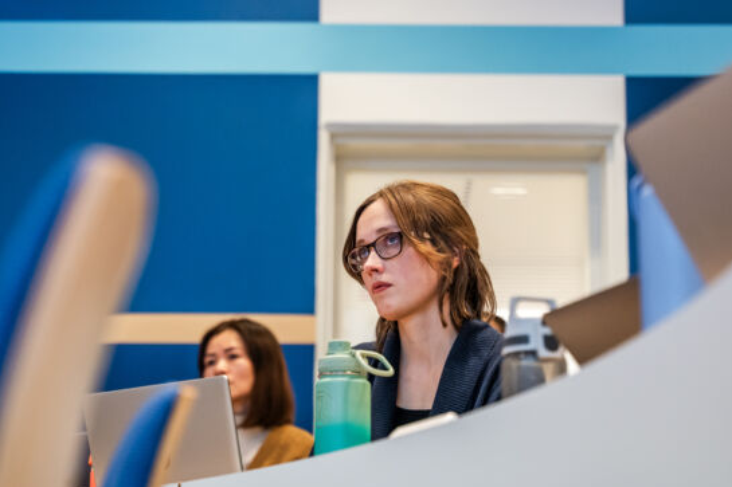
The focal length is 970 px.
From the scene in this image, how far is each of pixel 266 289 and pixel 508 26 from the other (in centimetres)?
130

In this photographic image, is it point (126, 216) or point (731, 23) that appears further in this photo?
point (731, 23)

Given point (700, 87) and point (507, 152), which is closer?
point (700, 87)

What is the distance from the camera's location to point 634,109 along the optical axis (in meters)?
3.47

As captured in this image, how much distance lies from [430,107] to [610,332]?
257 cm

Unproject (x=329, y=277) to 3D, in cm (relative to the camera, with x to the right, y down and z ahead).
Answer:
(-13, 12, 344)

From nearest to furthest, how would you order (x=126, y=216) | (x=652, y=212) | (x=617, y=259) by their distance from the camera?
(x=126, y=216) → (x=652, y=212) → (x=617, y=259)

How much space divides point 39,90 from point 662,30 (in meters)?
2.28

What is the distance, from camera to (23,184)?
11.4 feet

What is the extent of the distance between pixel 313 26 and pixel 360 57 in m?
0.21

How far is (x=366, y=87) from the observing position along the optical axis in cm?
351

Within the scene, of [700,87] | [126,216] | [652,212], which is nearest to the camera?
[126,216]

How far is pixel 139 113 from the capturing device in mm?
3514

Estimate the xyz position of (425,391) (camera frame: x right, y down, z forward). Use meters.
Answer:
(0.12, 0.29, 1.91)

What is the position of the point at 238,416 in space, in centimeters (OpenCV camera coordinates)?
(-39, 53, 295)

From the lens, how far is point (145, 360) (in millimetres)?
3355

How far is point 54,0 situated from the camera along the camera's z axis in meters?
3.59

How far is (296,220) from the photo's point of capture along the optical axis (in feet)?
11.3

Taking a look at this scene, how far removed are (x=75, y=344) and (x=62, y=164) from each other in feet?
0.26

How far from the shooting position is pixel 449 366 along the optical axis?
180 centimetres

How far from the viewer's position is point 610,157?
3.51 meters

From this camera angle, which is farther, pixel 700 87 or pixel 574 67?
pixel 574 67

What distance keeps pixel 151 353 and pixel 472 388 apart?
73.5 inches
